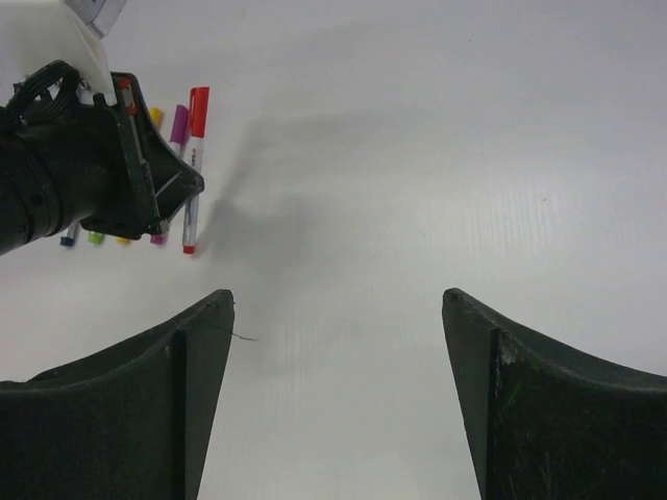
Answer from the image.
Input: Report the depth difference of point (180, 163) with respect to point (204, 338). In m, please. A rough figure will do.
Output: 0.17 m
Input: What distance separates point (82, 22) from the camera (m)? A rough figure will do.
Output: 0.20 m
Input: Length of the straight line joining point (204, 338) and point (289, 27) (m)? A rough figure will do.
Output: 0.39 m
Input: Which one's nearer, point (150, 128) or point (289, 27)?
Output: point (150, 128)
